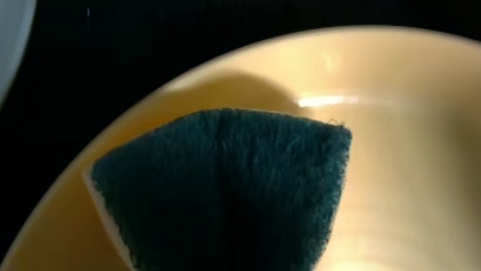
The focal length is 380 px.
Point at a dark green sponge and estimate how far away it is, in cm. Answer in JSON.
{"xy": [220, 187], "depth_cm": 7.8}
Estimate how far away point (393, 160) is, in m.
0.11
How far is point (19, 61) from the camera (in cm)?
10.1
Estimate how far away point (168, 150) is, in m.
0.08
